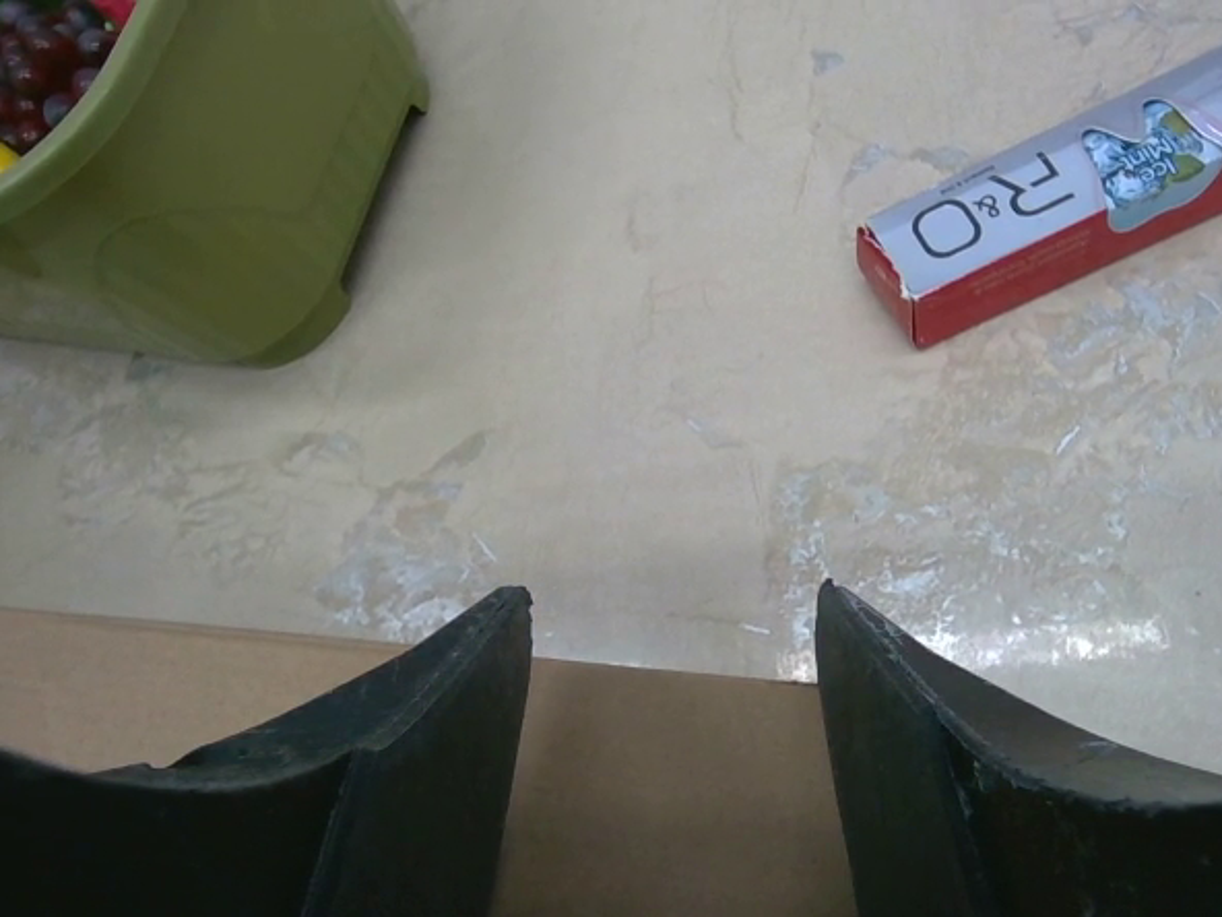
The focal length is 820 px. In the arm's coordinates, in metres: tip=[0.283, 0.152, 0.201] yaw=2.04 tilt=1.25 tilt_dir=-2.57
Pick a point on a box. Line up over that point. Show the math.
Box: pixel (1218, 133)
Going straight down, the gripper lands at: (806, 717)
Offset right in the image ≈ 0.177 m
Offset up in the image ≈ 0.211 m
Image right, in the arm's axes = (cos(yaw), sin(yaw)) = (cos(2.04), sin(2.04)) = (-0.452, 0.892)
Image up, in the arm's axes = (-sin(yaw), cos(yaw)) = (-0.892, -0.452)
Move = offset right × image right + offset up × image up = 0.177 × (-0.452, 0.892) + 0.211 × (-0.892, -0.452) = (-0.268, 0.063) m
Goal = tip + move = (0.283, 0.152) + (-0.268, 0.063) = (0.015, 0.215) m
Distance to move = √((-0.268)² + 0.063²) = 0.275 m
Lined up already (within 0.02 m)? 0.275 ≥ 0.02, so no
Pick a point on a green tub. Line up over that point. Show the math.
Green tub: pixel (180, 222)
Going straight down, the gripper lands at: (806, 717)
Offset right in the image ≈ -0.240 m
Offset up in the image ≈ 0.198 m
Image right, in the arm's axes = (cos(yaw), sin(yaw)) = (cos(2.04), sin(2.04)) = (-0.452, 0.892)
Image up, in the arm's axes = (-sin(yaw), cos(yaw)) = (-0.892, -0.452)
Move = offset right × image right + offset up × image up = -0.240 × (-0.452, 0.892) + 0.198 × (-0.892, -0.452) = (-0.068, -0.304) m
Goal = tip + move = (0.283, 0.152) + (-0.068, -0.304) = (0.215, -0.152) m
Distance to move = √((-0.068)² + (-0.304)²) = 0.312 m
Lined up already (within 0.02 m)? 0.312 ≥ 0.02, so no
